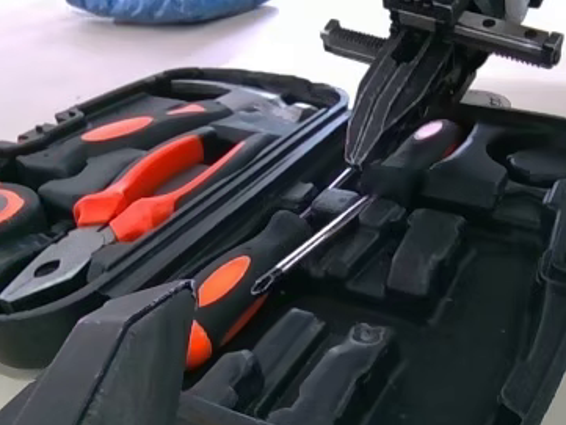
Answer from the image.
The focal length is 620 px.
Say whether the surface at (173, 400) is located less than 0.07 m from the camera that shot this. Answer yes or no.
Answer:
no
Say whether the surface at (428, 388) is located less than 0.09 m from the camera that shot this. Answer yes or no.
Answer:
no
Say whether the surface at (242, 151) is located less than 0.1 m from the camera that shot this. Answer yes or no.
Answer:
no
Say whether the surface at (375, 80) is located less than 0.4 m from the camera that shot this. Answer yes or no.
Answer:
yes
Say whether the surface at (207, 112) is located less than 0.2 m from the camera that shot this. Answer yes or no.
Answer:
no
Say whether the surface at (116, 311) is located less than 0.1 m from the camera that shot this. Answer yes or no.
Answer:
yes
